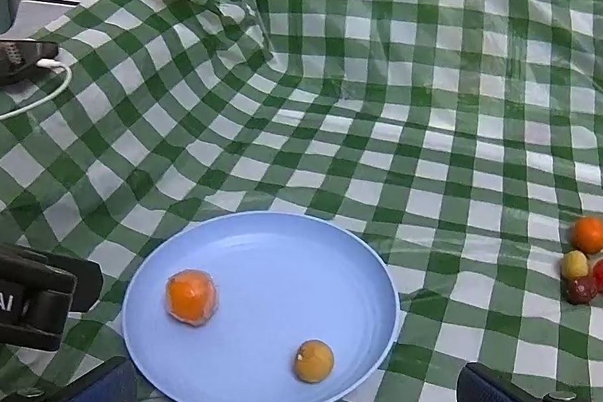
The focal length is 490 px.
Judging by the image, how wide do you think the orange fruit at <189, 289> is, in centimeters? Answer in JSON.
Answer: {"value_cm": 3.7}
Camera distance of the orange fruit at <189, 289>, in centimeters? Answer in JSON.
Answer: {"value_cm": 34.0}
